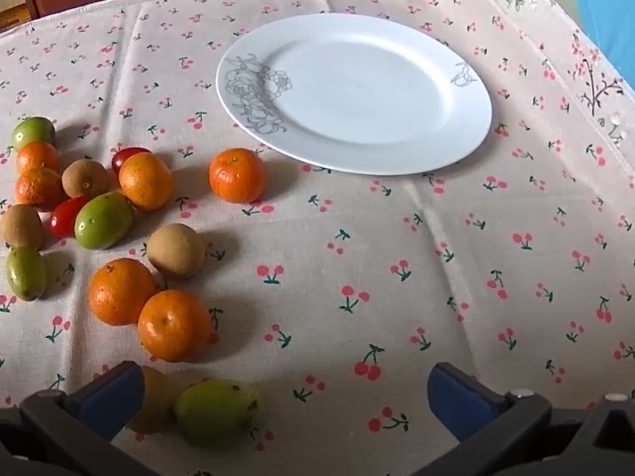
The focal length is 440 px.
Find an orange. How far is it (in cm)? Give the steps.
Pixel: (172, 320)
Edges: (141, 310), (207, 342)
Size in pixels = √((207 - 141)² + (342 - 310)²) = 73 px
Real size ≈ 3.3 cm
Distance from the camera = focal length · real size / size in pixels = 440 · 3.3 / 73 = 19.9 cm
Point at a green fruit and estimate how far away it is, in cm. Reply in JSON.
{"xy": [104, 220], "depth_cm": 21.6}
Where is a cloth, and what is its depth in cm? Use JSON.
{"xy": [570, 262], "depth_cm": 22.8}
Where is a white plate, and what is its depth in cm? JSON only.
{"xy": [338, 92], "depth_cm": 30.1}
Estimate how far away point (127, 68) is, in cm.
32.2
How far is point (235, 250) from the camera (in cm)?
23.1
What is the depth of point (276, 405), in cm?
18.7
